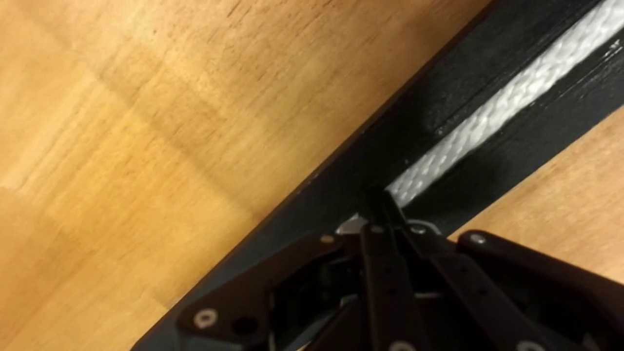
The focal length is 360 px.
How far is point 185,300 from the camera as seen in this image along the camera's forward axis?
0.20 m

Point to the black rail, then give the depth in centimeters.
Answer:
[399,146], 15.9 centimeters

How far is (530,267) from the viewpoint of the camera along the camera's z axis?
0.344 feet

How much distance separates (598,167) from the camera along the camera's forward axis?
21.2cm

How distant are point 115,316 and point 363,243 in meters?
0.25

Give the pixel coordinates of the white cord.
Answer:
(477, 124)

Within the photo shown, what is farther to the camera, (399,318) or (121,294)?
(121,294)

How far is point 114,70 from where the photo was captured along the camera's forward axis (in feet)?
0.70

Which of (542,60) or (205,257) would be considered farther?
(205,257)

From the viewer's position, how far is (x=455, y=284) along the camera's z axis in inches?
3.59

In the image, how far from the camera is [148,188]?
0.24m

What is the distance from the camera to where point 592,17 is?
0.447ft

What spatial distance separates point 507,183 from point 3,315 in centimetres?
37.9

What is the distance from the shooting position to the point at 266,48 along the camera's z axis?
201mm

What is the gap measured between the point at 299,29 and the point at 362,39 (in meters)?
0.04

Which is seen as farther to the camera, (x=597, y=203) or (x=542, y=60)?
(x=597, y=203)

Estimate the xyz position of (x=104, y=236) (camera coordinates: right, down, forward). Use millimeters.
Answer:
(-149, 42, 256)

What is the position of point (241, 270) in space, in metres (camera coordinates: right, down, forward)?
(-0.038, 0.049, 0.188)

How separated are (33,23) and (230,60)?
0.378 feet
